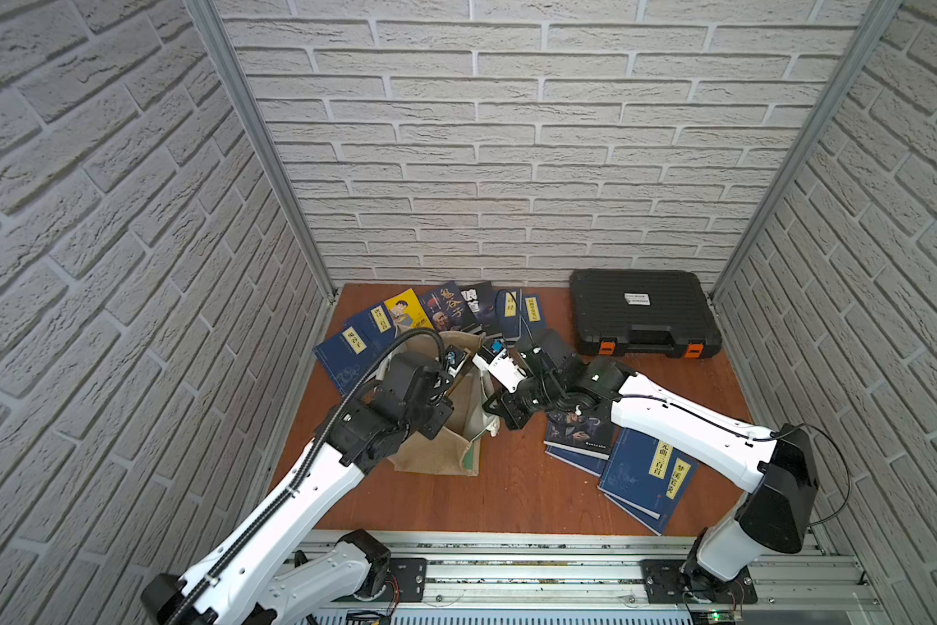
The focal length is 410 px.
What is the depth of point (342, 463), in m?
0.46
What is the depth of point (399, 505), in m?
0.84
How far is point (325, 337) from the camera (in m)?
1.13
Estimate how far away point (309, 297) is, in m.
1.17
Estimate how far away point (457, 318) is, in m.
1.13
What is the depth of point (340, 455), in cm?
46.1
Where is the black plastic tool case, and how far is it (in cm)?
(633, 311), 110.1 cm
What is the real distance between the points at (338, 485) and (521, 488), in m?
0.50
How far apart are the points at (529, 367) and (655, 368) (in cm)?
58.7
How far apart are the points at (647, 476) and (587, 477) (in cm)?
12.4
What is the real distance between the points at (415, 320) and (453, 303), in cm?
11.9
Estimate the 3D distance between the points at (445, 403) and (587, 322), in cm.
55.7
